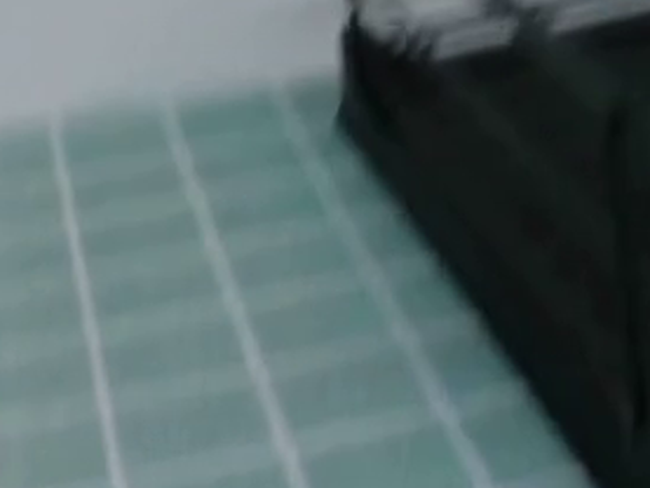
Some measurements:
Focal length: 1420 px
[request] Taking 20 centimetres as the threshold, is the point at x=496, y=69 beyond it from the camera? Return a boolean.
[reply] True
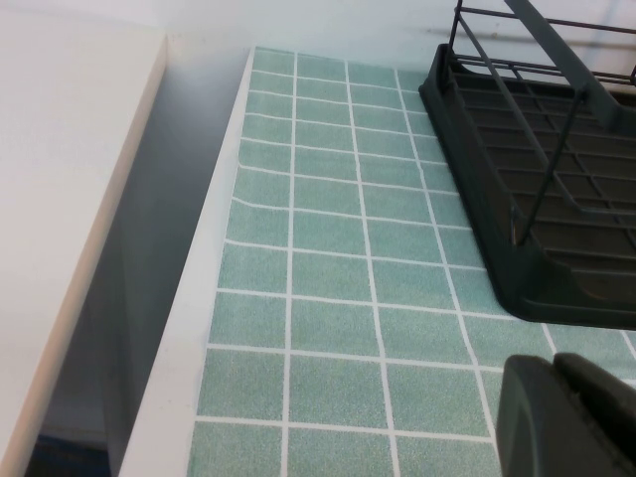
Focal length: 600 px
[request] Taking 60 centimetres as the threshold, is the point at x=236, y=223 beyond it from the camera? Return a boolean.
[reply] False
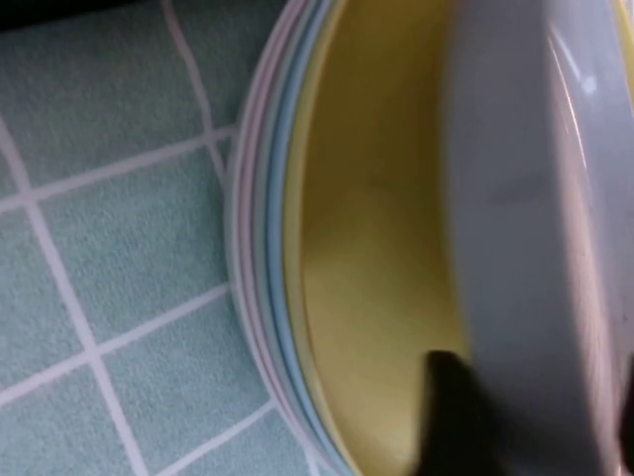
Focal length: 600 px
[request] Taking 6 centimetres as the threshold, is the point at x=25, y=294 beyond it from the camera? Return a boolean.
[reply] True
